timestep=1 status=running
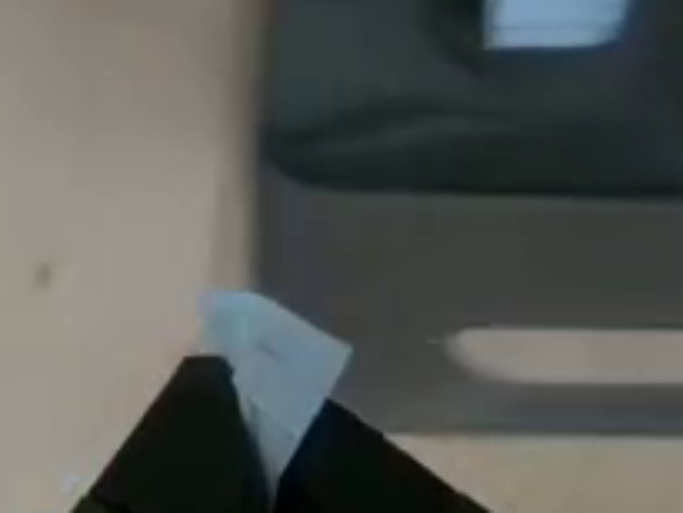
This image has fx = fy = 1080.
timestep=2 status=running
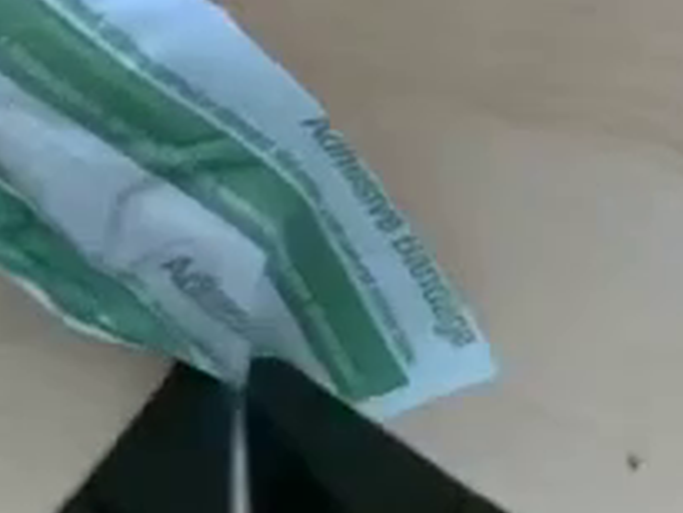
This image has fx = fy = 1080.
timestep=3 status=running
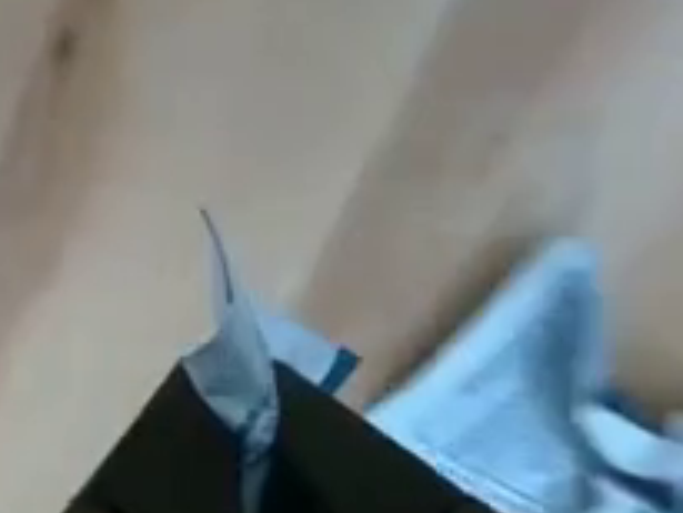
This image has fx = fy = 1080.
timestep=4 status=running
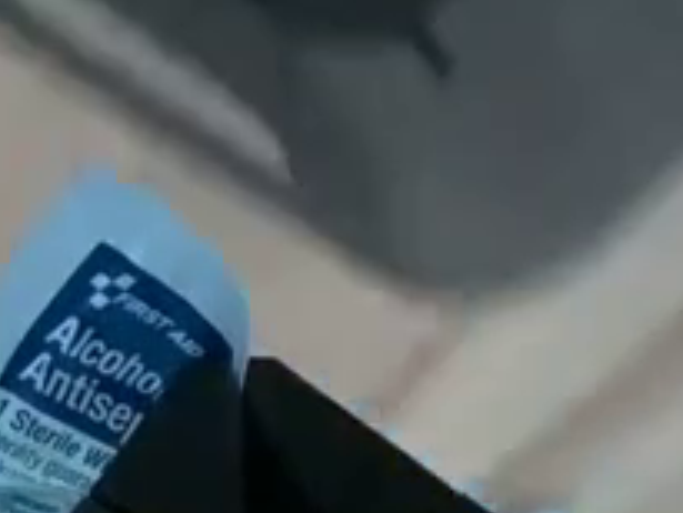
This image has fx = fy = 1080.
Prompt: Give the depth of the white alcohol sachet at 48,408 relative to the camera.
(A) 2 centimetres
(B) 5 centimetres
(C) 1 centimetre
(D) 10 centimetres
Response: D

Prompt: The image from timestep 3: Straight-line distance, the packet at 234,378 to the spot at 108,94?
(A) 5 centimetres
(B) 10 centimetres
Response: A

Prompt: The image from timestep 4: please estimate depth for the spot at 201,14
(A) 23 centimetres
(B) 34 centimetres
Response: A

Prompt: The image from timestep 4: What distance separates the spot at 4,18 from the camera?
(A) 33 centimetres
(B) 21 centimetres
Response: B

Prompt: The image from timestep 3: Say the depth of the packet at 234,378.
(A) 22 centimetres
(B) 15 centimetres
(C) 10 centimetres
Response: C

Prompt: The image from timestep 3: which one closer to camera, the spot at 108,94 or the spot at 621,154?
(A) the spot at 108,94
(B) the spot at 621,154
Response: A

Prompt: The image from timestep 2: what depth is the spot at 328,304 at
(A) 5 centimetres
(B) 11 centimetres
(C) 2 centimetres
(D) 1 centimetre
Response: B

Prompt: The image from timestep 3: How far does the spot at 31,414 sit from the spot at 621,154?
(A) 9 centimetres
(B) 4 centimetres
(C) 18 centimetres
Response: A

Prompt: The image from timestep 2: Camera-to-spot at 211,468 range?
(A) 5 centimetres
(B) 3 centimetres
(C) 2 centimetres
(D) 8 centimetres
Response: D

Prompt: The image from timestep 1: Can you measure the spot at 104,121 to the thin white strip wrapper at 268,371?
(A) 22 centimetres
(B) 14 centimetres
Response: B

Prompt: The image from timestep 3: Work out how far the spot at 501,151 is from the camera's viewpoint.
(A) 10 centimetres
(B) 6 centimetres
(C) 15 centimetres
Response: C

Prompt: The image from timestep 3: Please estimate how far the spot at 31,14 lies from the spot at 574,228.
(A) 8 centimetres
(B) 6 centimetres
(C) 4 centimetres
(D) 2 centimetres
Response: A

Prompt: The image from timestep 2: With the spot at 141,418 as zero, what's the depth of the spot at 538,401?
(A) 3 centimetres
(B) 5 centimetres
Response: A

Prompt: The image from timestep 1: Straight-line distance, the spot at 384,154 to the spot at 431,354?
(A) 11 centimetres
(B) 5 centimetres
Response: B

